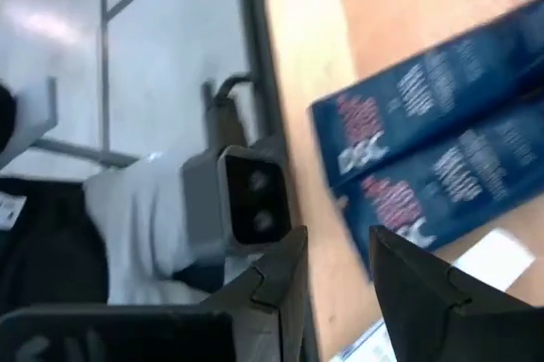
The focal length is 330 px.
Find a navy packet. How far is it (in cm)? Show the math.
Position in the image: (446, 85)
Endpoints: (423, 53), (457, 125)
Size in the image = √((457 − 423)² + (125 − 53)²) = 80 px
True size ≈ 3.0 cm
Distance = focal length × true size ÷ size in the image = 330 × 3.0 ÷ 80 = 12.4 cm
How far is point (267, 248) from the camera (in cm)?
13.7
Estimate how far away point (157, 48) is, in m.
1.553
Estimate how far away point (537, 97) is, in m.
0.099
